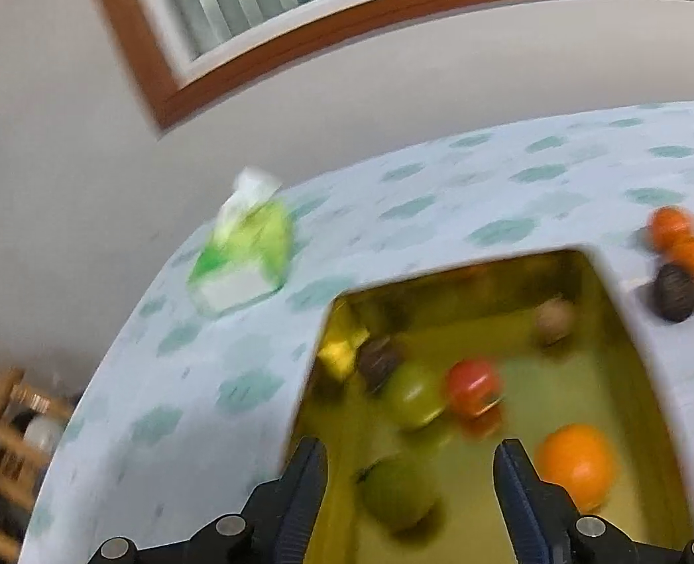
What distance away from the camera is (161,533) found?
229 mm

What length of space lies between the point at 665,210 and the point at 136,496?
480mm

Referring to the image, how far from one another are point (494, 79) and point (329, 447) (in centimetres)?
78.7

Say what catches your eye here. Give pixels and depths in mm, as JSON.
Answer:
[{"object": "gold tin", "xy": [649, 370], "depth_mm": 138}]

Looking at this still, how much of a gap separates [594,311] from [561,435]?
115 millimetres

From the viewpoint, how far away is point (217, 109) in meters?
0.847

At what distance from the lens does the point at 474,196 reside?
1.402ft

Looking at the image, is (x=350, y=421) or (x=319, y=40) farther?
(x=319, y=40)

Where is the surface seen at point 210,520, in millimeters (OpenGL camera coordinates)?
(-96, -151, -225)

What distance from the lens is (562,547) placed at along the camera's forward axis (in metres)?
0.057

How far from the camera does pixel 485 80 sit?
2.412ft

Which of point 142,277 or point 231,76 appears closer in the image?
point 231,76

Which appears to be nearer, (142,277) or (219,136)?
(219,136)

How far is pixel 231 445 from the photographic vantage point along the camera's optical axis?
0.899 ft

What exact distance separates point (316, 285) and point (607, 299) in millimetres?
269

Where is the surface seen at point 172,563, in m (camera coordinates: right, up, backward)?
(-0.039, -0.055, -0.064)

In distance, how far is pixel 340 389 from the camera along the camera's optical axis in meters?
0.253

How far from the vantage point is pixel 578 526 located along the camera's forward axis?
6.1 cm
